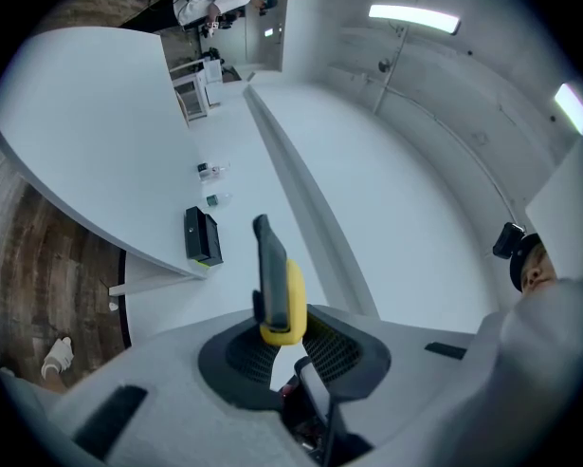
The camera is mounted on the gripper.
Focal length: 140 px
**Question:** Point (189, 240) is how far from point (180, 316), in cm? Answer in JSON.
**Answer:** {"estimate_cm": 43.3}

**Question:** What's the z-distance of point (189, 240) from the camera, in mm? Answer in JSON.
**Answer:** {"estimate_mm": 524}

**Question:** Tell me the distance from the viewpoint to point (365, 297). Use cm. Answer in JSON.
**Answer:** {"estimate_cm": 60.1}

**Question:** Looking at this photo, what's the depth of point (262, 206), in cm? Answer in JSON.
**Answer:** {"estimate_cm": 87.5}

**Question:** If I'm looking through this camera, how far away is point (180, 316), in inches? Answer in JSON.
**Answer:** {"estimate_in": 22.4}

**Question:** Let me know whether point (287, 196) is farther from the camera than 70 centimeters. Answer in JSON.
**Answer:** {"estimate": true}

